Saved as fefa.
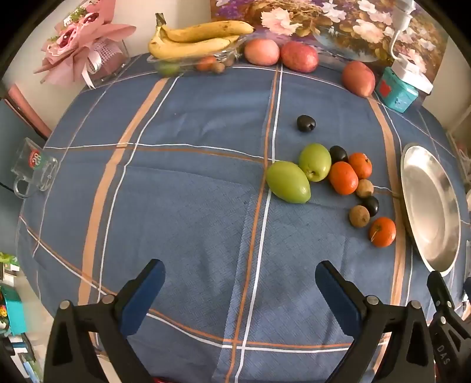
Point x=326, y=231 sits 181 mm from the camera.
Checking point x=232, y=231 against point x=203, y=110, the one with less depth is point x=232, y=231.
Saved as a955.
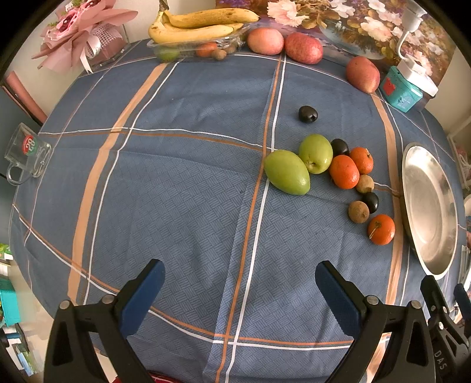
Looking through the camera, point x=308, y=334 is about 145 mm away.
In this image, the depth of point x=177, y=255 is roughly 167 mm.
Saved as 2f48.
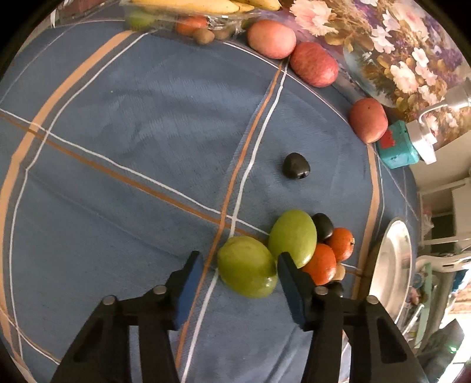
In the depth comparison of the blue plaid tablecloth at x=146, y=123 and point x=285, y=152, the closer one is the blue plaid tablecloth at x=146, y=123.
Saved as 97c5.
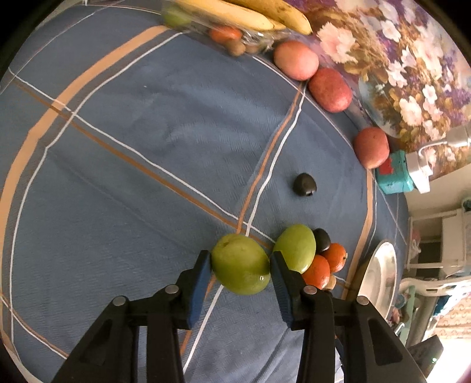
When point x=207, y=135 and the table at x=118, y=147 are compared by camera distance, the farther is point x=207, y=135.
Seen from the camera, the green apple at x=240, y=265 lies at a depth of 105 mm.
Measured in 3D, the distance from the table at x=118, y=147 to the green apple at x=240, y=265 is 126 mm.
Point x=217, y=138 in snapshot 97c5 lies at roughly 152 mm from the camera.
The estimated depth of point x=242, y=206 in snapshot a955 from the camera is 181 mm.
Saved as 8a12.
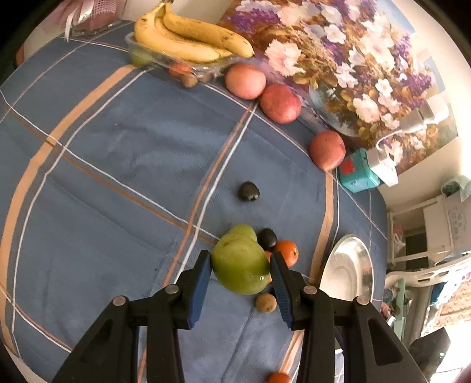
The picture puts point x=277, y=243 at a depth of 220 mm.
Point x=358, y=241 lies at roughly 293 mm from the camera.
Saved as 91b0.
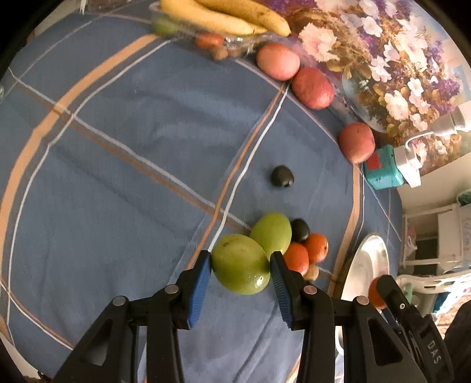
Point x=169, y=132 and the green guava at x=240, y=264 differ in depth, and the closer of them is the green guava at x=240, y=264.
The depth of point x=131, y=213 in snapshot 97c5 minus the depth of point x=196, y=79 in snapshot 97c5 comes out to -34 mm.
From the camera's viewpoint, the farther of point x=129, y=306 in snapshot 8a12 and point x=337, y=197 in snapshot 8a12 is point x=337, y=197 in snapshot 8a12.
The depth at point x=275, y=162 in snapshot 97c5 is 177 mm.
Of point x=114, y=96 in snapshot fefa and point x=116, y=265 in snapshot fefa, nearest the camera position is point x=116, y=265 in snapshot fefa.
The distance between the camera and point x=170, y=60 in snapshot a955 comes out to 246 mm.
